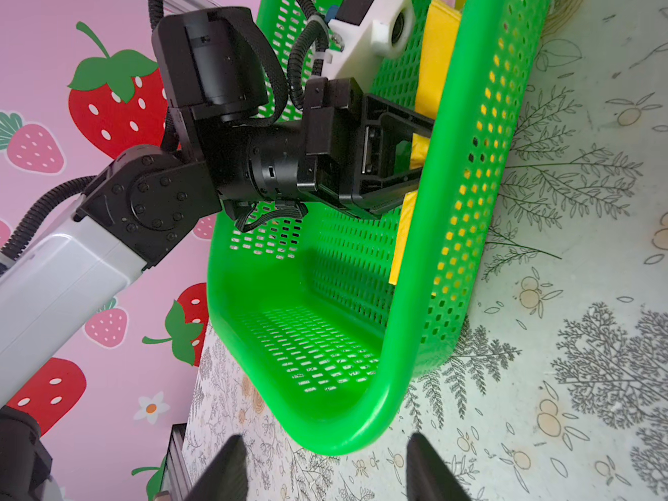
pixel (x=187, y=53) depth (cm): 21.9
pixel (x=83, y=288) camera distance (cm): 21.5
range delta pixel (x=441, y=350) minus pixel (x=636, y=350) (cm): 5.0
farther from camera (pixel (x=364, y=15) vs pixel (x=314, y=255)): pixel (x=314, y=255)
camera range to pixel (x=57, y=226) (cm): 20.5
